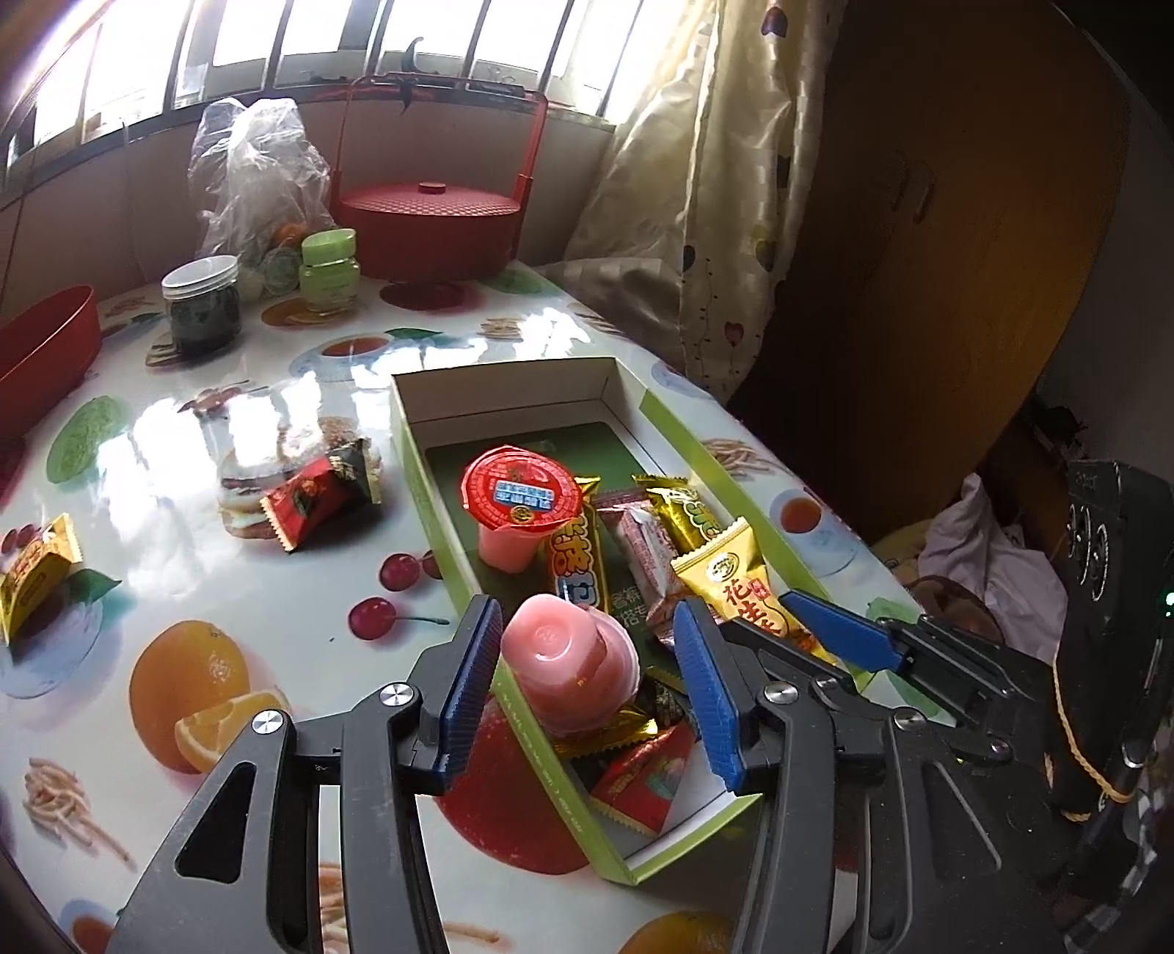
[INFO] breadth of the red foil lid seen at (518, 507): 1.9 inches
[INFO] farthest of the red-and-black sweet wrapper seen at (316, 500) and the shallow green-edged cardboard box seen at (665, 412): The shallow green-edged cardboard box
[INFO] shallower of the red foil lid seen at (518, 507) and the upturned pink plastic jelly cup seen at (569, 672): The upturned pink plastic jelly cup
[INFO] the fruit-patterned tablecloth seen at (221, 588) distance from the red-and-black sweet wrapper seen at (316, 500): 2.5 inches
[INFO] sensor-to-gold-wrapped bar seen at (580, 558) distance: 7.2 inches
